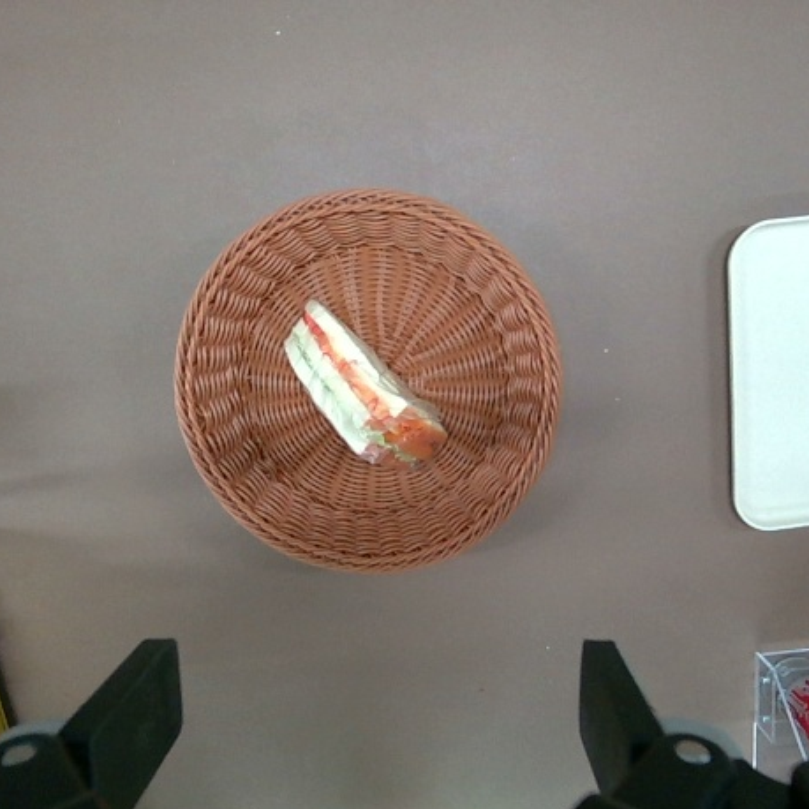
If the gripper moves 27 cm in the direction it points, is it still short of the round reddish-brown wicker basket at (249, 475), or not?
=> yes
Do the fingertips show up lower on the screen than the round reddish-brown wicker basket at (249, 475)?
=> yes
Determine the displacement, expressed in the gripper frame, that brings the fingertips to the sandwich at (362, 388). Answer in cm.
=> 3.7 to the left, 3.1 up and 31.4 forward
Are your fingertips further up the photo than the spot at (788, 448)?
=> no
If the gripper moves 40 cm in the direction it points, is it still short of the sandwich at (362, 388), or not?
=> no
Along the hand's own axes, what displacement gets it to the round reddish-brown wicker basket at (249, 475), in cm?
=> 13.8 to the left, 4.7 down and 39.1 forward
